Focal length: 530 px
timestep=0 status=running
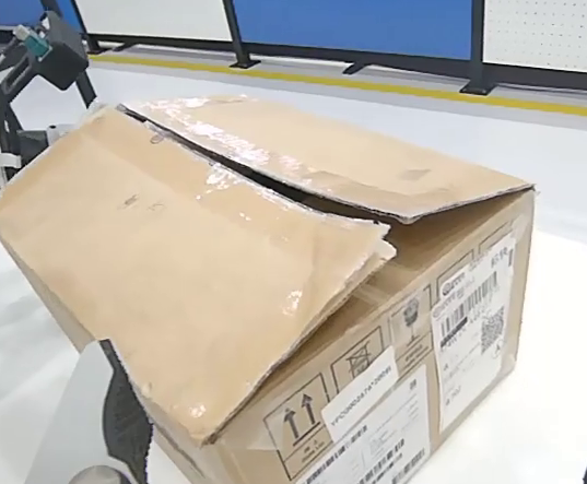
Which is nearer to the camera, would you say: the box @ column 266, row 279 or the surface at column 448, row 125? The box @ column 266, row 279.
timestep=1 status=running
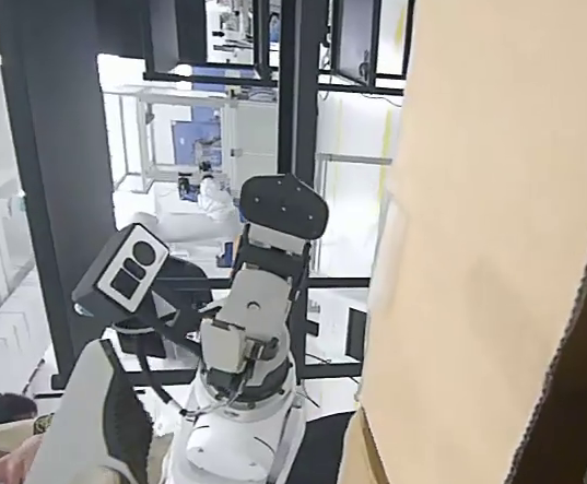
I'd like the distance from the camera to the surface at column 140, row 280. 379 mm.
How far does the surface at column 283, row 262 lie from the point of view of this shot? 355 mm.
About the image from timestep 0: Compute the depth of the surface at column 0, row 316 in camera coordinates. 594 mm.
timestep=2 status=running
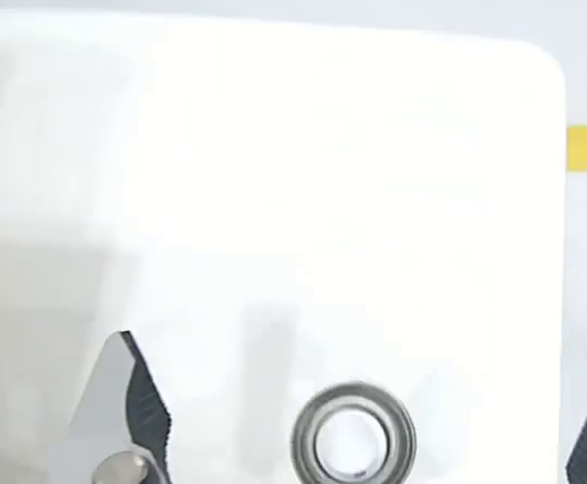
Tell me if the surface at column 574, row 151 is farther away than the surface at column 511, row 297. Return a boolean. True
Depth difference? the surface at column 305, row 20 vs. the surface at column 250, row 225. 784 mm.
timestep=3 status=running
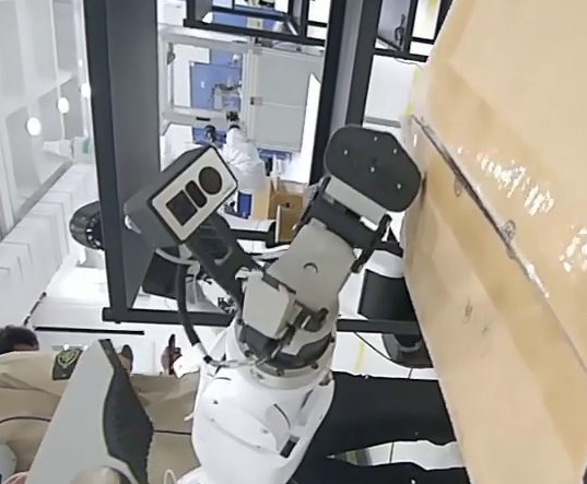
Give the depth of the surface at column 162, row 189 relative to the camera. 330 mm.
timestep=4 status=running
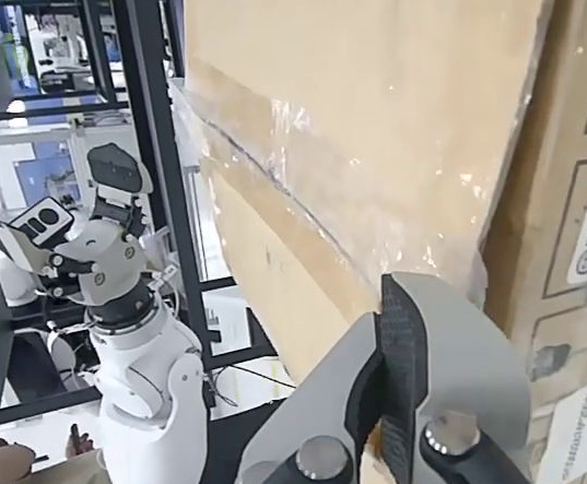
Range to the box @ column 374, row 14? 125 mm.
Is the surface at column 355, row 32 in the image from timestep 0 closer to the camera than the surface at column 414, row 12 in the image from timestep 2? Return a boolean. False
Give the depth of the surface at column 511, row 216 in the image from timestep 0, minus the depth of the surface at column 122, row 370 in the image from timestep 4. -291 mm.
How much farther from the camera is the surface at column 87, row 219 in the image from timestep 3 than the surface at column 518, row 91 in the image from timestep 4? 1684 mm.
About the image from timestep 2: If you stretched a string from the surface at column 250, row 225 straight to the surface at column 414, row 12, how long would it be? 909 mm.
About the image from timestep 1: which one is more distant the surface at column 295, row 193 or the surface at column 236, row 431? The surface at column 236, row 431.
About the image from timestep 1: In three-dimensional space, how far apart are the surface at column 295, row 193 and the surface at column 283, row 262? 46 mm.
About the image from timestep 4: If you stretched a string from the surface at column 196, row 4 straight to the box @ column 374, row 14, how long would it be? 190 mm.
